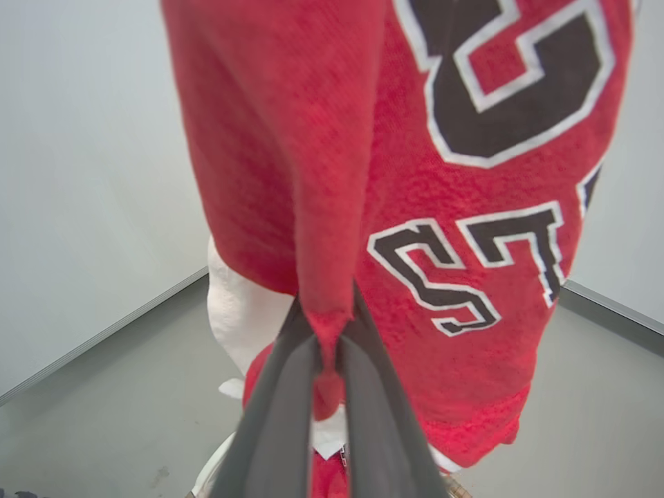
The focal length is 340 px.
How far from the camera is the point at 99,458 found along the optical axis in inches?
18.15

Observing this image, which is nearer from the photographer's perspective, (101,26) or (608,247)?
(101,26)

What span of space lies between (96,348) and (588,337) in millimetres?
886

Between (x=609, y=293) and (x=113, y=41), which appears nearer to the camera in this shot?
(x=113, y=41)

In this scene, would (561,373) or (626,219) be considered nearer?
(626,219)

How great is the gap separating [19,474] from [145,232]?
0.387m

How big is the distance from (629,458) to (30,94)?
881mm

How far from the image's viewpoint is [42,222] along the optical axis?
399 millimetres

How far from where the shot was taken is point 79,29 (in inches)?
13.48

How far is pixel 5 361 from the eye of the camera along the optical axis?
1.454 feet

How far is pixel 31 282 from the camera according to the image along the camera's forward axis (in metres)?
0.422

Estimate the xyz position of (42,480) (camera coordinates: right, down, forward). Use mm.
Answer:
(-403, 324, 436)

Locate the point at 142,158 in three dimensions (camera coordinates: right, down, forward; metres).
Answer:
(-0.263, -0.127, 0.458)

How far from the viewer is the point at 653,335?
0.547 m

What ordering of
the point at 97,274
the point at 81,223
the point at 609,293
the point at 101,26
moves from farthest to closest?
the point at 609,293
the point at 97,274
the point at 81,223
the point at 101,26

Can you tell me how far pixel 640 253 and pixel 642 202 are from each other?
0.082 meters

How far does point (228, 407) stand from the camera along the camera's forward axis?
1.719 feet

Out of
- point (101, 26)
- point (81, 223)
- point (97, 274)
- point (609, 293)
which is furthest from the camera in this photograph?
point (609, 293)

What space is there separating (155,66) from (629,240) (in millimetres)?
700

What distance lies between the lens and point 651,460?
0.469 m

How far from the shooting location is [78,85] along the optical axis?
365 millimetres

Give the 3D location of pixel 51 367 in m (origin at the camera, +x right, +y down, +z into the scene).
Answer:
(-0.439, 0.186, 0.501)

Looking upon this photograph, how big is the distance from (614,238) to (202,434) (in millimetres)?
680
